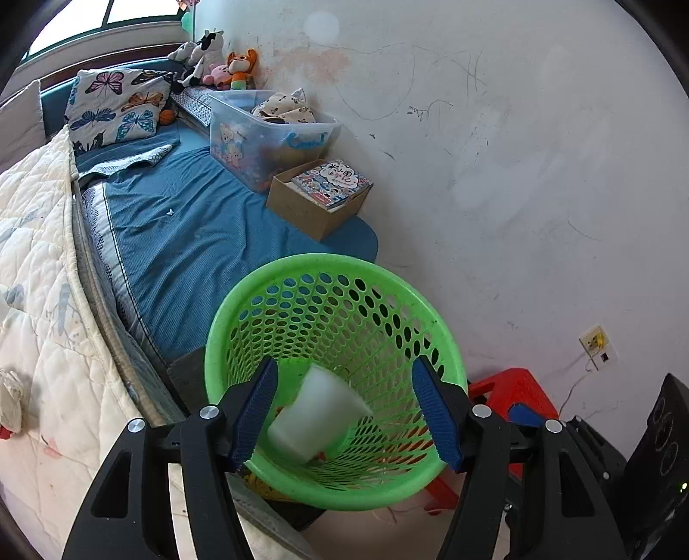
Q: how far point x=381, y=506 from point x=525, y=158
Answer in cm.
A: 76.8 cm
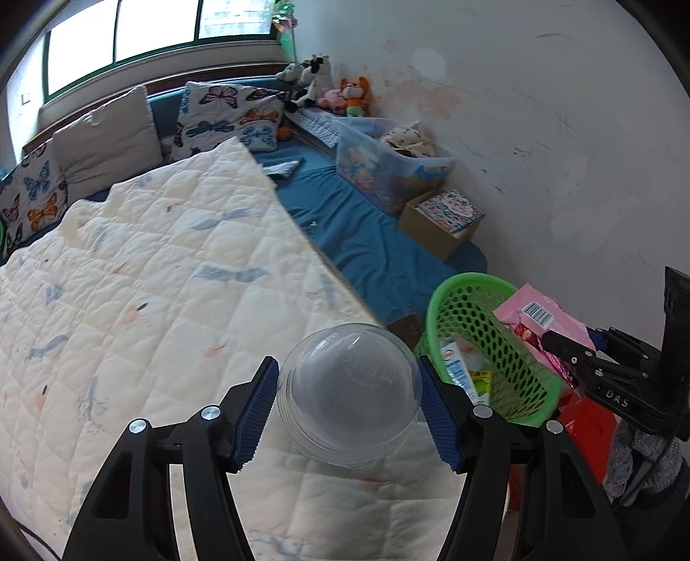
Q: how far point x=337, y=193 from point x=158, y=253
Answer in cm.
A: 79.6 cm
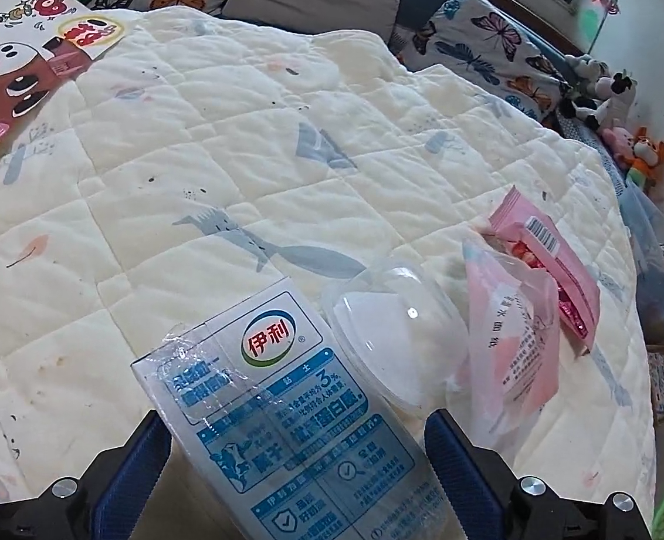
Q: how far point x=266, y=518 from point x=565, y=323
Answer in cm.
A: 25.1 cm
